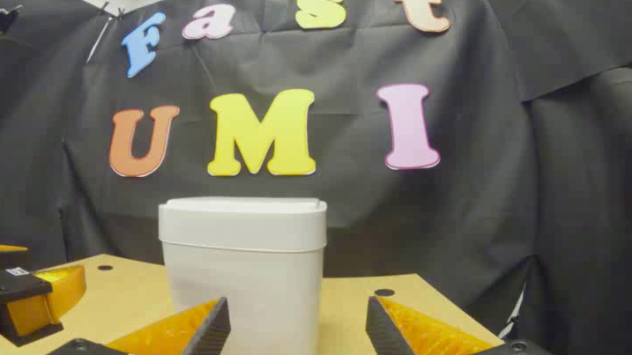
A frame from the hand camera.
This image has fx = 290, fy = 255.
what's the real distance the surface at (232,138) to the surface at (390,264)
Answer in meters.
around 0.694 meters
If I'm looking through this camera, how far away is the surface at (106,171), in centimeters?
around 88.2 centimeters
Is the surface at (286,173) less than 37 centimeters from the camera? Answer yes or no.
no
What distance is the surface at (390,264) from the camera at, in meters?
around 0.840 meters
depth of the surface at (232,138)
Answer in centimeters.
around 89.1 centimeters
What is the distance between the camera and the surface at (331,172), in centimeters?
around 85.2 centimeters
